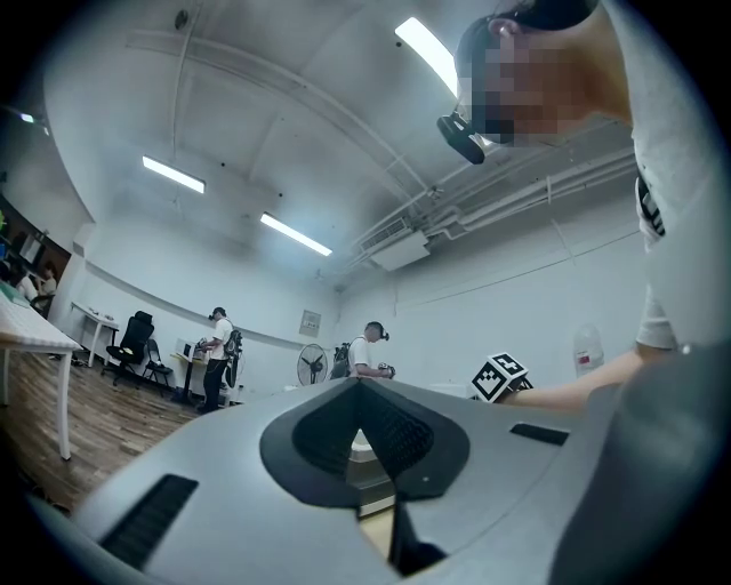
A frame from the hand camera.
3D dist the point at <258, 376> to the point at <232, 229>: 303 cm
the point at <232, 229> observed depth: 289 cm
estimated depth of the point at <432, 146>: 173 cm
point-to-point distance the point at <324, 225>–the point at <266, 296>: 191 cm
the point at <465, 282> camera range: 225 cm
proximity winner the point at <443, 226> vs the point at <258, 376>: The point at <443, 226>
the point at <324, 225> camera range: 307 cm
